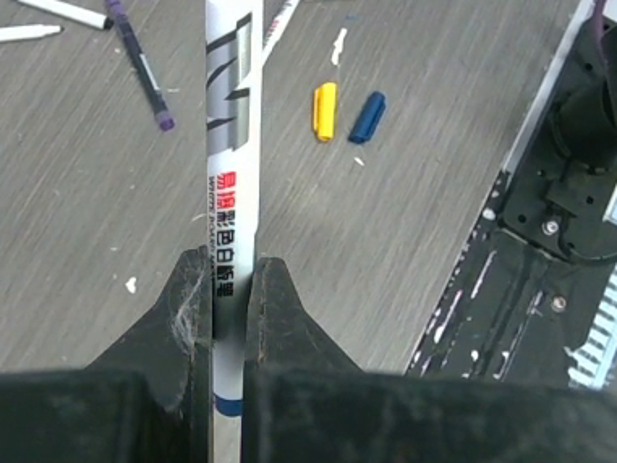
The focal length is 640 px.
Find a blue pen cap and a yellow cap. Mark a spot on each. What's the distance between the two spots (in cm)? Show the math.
Blue pen cap: at (371, 114), depth ≈ 46.4 cm
Yellow cap: at (324, 99), depth ≈ 46.1 cm
Gap across the image ≈ 3.6 cm
Depth gap = 46.4 - 46.1 = 0.3 cm
Total distance = sqrt(gap across the image^2 + depth gap^2) = sqrt(3.6^2 + 0.3^2) = 3.6 cm
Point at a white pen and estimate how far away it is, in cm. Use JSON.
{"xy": [83, 16], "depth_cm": 45.9}
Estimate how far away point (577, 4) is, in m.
0.514
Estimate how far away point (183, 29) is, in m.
0.473
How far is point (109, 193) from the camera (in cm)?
43.9
